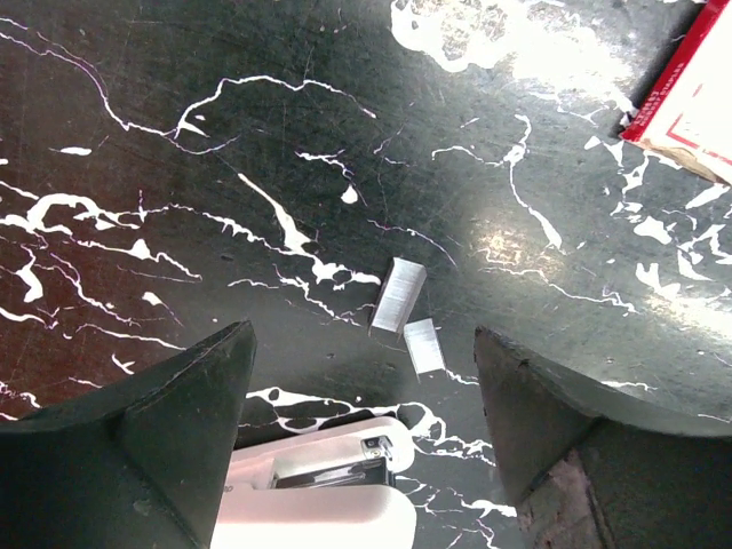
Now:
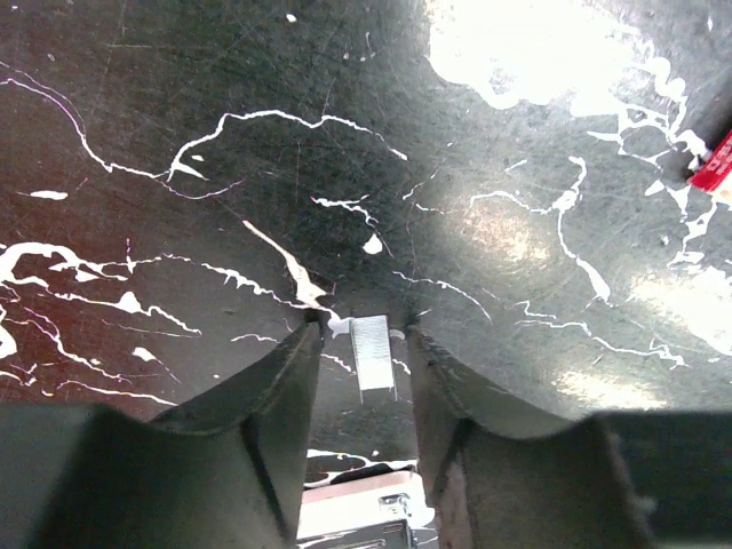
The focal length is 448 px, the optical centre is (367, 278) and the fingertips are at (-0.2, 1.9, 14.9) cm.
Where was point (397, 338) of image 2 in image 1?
[374, 283]
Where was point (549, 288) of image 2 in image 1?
[506, 236]
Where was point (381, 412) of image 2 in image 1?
[362, 357]
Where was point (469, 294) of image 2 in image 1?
[435, 241]
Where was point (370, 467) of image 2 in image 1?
[354, 413]
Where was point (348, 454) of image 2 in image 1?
[333, 400]
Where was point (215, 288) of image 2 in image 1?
[214, 236]
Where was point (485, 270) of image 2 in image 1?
[448, 219]
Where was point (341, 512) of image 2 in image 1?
[326, 454]
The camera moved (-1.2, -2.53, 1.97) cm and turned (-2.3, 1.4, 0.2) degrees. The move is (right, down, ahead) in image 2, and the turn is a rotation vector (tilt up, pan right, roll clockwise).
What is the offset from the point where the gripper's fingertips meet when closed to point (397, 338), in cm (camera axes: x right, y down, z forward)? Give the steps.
Same point in image 1: (374, 283)
Lens distortion: small
Without the rotation = (374, 283) rotated by (2.3, -1.4, -0.2) degrees = (363, 265)
Parallax in y = 265 − 338 = -73 px
Pixels from centre = 265 − 278 = -13 px
Depth = (focal length × move down − pixels from centre × move ahead) ÷ parallax = (448 × (-2.53) − (-13) × 1.97) ÷ (-73) = (-1133.44 − (-25.61)) ÷ (-73) = -1107.83 ÷ (-73) = 15.2 cm
Right of the camera = (x − centre x) × depth ÷ focal length = (397 − 367) × 15.2 ÷ 448 = 1.0 cm
Down from the camera = (y − centre y) × depth ÷ focal length = (338 − 278) × 15.2 ÷ 448 = 2.0 cm
From the fingertips = (right, down, depth) − fingertips = (1.0, 2.0, 15.2) − (-0.2, 1.9, 14.9) = (1.2, 0.1, 0.3) cm
Would closing now pinch that exact spot? yes
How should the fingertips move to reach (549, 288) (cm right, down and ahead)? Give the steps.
Same point in image 1: (506, 236)
Lens distortion: small
Without the rotation = (506, 236) rotated by (2.3, -1.4, -0.2) degrees = (495, 218)
Parallax in y = 218 − 288 = -70 px
Pixels from centre = 218 − 278 = -60 px
Depth = (focal length × move down − pixels from centre × move ahead) ÷ parallax = (448 × (-2.53) − (-60) × 1.97) ÷ (-70) = (-1133.44 − (-118.2)) ÷ (-70) = -1015.24 ÷ (-70) = 14.5 cm
Right of the camera = (x − centre x) × depth ÷ focal length = (549 − 367) × 14.5 ÷ 448 = 5.9 cm
Down from the camera = (y − centre y) × depth ÷ focal length = (288 − 278) × 14.5 ÷ 448 = 0.3 cm
From the fingertips = (right, down, depth) − fingertips = (5.9, 0.3, 14.5) − (-0.2, 1.9, 14.9) = (6.1, -1.6, -0.4) cm
Would closing now pinch that exact spot? no
